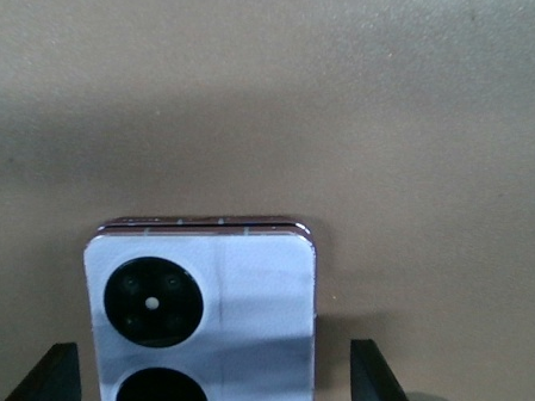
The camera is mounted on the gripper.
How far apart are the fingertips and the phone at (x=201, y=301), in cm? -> About 3.5 centimeters.
